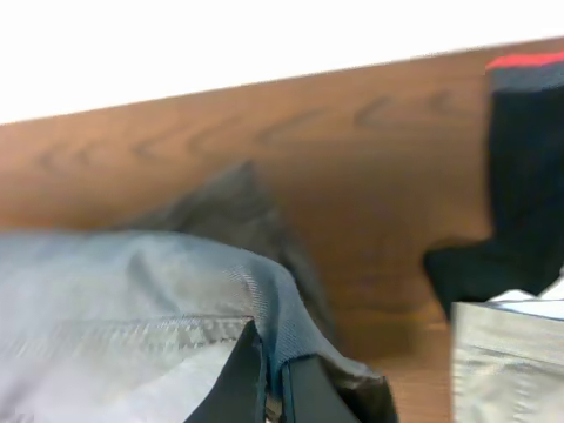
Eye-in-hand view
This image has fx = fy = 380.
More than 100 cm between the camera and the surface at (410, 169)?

no

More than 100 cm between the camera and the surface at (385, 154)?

no

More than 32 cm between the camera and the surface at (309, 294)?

yes

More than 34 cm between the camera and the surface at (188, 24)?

yes

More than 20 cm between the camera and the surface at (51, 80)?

yes

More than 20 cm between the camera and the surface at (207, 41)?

yes

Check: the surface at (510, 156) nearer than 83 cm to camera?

yes

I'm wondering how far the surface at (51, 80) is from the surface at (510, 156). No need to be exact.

67 cm

